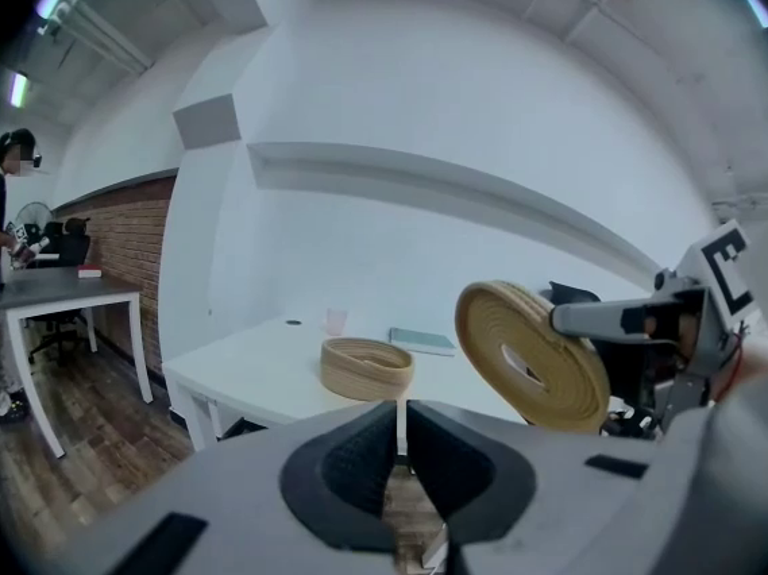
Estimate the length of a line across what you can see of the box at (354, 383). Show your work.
Real size ≈ 18.5 cm
Edge pixels: (320, 378), (407, 392)
Size in the image = √((407 − 320)² + (392 − 378)²) = 88 px
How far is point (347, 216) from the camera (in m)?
0.82
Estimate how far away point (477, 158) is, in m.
0.66
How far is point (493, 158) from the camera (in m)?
0.66
